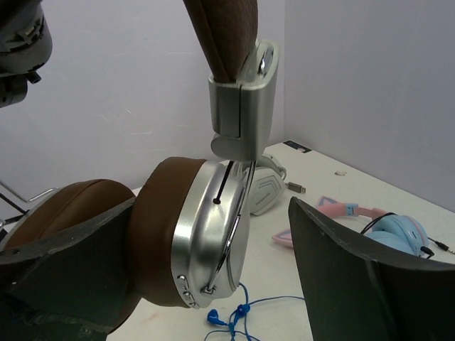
Input: if the hand moves 28 centimetres straight ahead, does it still fall short of the headphones at x=400, y=232
Answer yes or no.
Output: No
Input: quick check: the headphones at x=400, y=232 left or right of the tool tip
Output: Right
